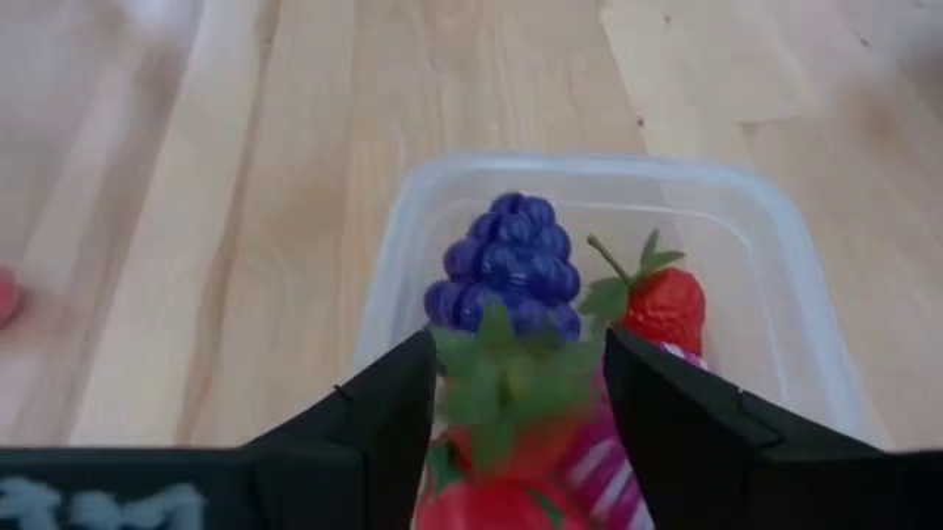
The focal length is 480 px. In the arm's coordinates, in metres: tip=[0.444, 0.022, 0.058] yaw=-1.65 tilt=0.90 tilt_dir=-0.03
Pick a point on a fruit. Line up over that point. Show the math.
Fruit: pixel (519, 399)
Spot straight below the gripper: (519, 354)
Offset right in the image ~ 0.000 m
Offset up in the image ~ -0.011 m
Image right, in the arm's axes = (cos(yaw), sin(yaw)) = (cos(-1.65), sin(-1.65)) = (-0.079, -0.997)
Image up, in the arm's axes = (-sin(yaw), cos(yaw)) = (0.997, -0.079)
Move = offset right * image right + offset up * image up = 0.000 * (-0.079, -0.997) + (-0.011) * (0.997, -0.079) = (-0.011, 0.001) m
Goal = tip + move = (0.444, 0.022) + (-0.011, 0.001) = (0.433, 0.023) m
Distance to move = sqrt((-0.011)**2 + 0.001**2) = 0.011 m
Lined up before moving (within 0.02 m)? 0.011 < 0.02, so yes
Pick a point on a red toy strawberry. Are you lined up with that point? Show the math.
Red toy strawberry: pixel (650, 301)
Spot straight below the gripper: (519, 354)
Offset right in the image ~ 0.042 m
Offset up in the image ~ 0.026 m
Image right, in the arm's axes = (cos(yaw), sin(yaw)) = (cos(-1.65), sin(-1.65)) = (-0.079, -0.997)
Image up, in the arm's axes = (-sin(yaw), cos(yaw)) = (0.997, -0.079)
Move = offset right * image right + offset up * image up = 0.042 * (-0.079, -0.997) + 0.026 * (0.997, -0.079) = (0.023, -0.044) m
Goal = tip + move = (0.444, 0.022) + (0.023, -0.044) = (0.467, -0.022) m
Distance to move = sqrt(0.023**2 + (-0.044)**2) = 0.050 m
Lined up (within 0.02 m)? 0.050 >= 0.02, so no
